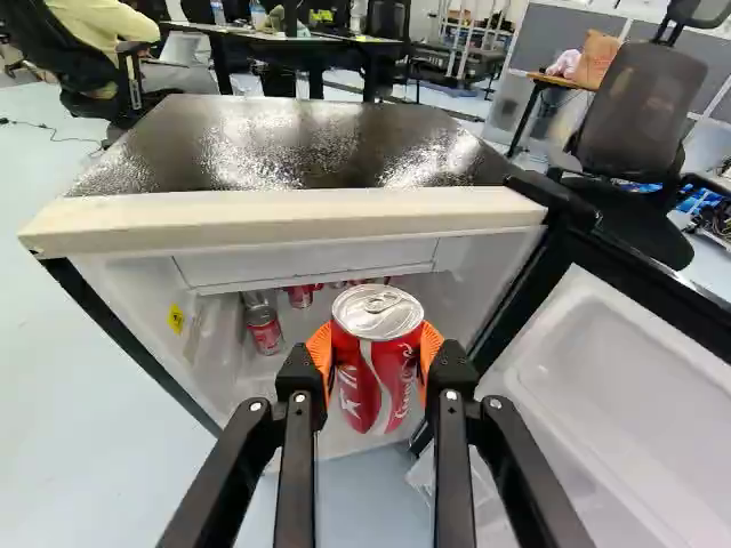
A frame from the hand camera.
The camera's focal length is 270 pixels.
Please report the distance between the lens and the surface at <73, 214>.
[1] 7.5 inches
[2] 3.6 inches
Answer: 1
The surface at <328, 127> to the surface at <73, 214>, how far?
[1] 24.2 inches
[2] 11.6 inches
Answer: 2
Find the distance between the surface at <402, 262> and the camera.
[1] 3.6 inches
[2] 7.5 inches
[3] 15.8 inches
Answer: 3
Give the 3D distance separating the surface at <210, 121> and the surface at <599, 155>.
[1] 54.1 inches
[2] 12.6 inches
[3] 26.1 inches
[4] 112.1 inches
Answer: 1
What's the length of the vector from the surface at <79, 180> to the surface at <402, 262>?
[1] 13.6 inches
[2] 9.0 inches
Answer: 1
